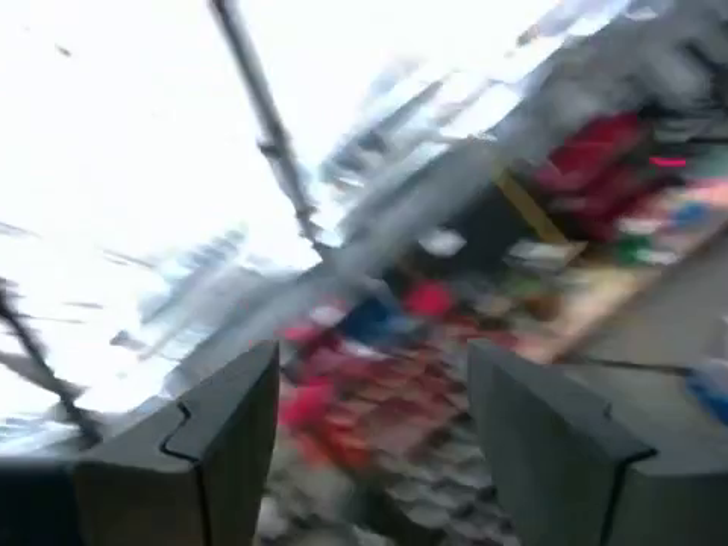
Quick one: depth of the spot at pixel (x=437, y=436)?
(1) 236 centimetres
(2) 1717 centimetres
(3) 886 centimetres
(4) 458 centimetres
(1)
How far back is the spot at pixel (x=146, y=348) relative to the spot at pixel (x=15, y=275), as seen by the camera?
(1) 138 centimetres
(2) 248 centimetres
(1)
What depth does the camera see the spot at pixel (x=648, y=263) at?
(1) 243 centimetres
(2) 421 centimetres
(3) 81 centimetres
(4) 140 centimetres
(1)
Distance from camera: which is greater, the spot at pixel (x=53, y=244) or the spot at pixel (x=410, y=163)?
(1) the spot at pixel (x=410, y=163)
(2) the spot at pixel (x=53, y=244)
(1)
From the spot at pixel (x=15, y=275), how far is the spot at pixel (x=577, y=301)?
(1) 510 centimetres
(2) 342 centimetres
(2)
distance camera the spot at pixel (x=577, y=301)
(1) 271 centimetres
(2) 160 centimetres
(1)
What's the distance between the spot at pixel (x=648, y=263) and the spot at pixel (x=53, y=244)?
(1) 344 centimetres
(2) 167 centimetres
(1)
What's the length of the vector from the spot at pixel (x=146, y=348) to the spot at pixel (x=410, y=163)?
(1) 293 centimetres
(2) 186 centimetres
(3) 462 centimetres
(1)
